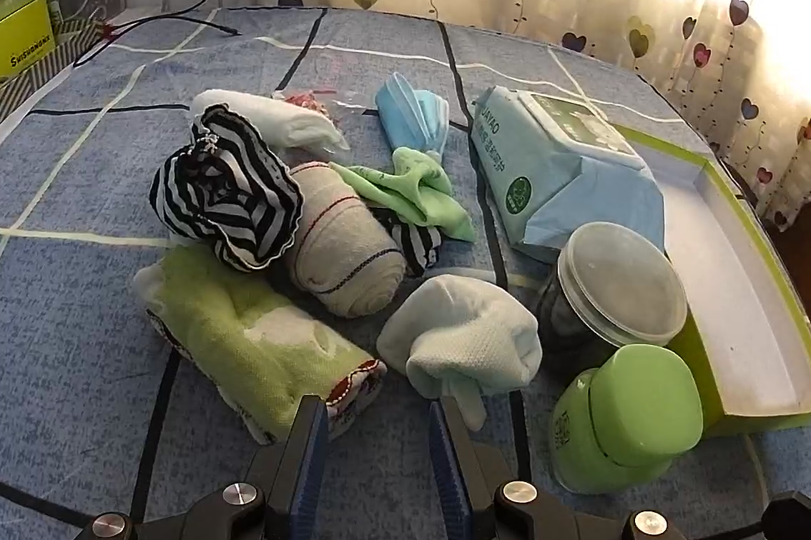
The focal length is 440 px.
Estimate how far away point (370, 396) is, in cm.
18.8
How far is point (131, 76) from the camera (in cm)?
36.1
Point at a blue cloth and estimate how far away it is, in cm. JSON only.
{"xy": [20, 353], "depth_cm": 17.9}
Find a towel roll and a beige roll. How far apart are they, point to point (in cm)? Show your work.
Towel roll: pixel (264, 348), depth: about 16.4 cm
Beige roll: pixel (347, 241), depth: about 19.2 cm
Difference in the image plane: about 5.3 cm
Depth difference = 19.2 - 16.4 = 2.8 cm
Straight-line distance = sqrt(difference in the image plane^2 + depth difference^2) = sqrt(5.3^2 + 2.8^2) = 6.0 cm
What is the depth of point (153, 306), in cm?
17.4
